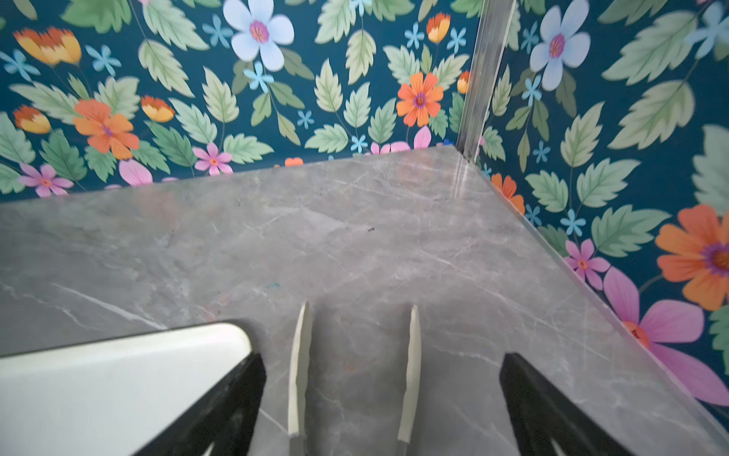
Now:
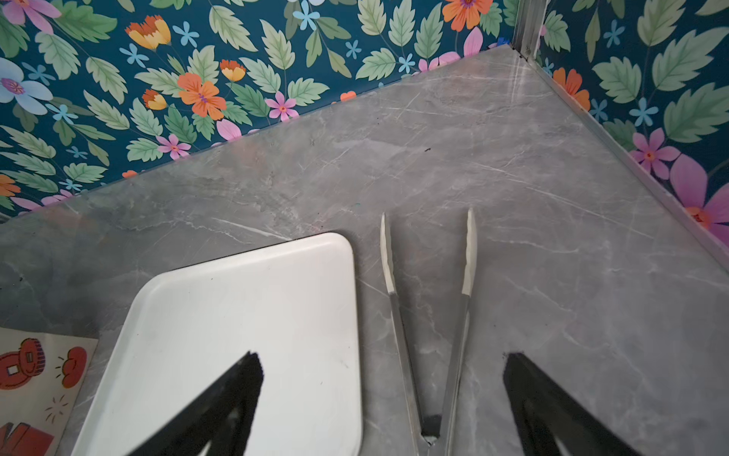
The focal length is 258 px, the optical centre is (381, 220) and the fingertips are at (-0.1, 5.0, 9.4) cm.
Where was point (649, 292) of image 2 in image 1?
[620, 436]
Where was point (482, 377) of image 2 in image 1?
out of view
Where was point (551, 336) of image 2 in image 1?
out of view
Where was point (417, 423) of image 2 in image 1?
out of view
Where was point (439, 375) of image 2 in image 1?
out of view
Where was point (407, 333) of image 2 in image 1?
out of view
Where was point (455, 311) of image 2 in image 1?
out of view
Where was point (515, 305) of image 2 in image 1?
[468, 453]
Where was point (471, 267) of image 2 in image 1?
[412, 394]
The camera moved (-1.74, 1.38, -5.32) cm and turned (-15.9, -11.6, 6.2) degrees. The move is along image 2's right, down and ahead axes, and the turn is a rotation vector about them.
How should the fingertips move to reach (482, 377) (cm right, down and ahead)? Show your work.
Same point in image 1: out of view, so can't triangulate
Depth by eye ≈ 22.2 cm
Right of the camera ≈ 8.7 cm
Down from the camera ≈ 12.7 cm
From the fingertips = (right, down, depth) − fingertips = (8.7, 12.7, 22.2) − (-0.1, 5.0, 9.4) = (8.8, 7.7, 12.8) cm
Would closing now pinch that exact spot? no
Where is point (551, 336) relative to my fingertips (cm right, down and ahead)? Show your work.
Same point in image 1: out of view, so can't triangulate
Depth by eye ≈ 22.5 cm
Right of the camera ≈ 14.8 cm
Down from the camera ≈ 9.6 cm
From the fingertips = (right, down, depth) − fingertips = (14.8, 9.6, 22.5) − (-0.1, 5.0, 9.4) = (14.9, 4.6, 13.1) cm
Would closing now pinch that exact spot? no
